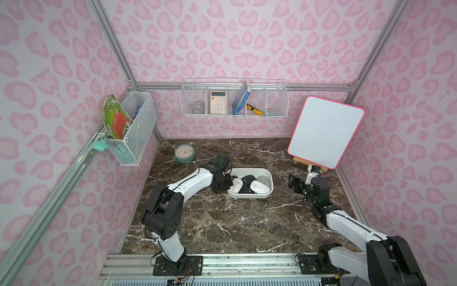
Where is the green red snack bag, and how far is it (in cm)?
(117, 121), 76.4 cm
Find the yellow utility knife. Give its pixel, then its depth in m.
(254, 110), 0.988 m
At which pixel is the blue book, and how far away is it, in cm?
(238, 102), 92.9 cm
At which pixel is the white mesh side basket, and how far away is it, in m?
(130, 150), 0.744 m
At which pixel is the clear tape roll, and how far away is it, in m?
(196, 109), 0.996 m
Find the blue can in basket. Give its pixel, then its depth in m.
(139, 106), 0.895 m
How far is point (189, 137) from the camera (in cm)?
126.5
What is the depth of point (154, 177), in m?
1.039
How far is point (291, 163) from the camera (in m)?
1.091
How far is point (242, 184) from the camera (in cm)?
95.7
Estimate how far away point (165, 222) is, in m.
0.481
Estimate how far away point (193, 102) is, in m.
1.004
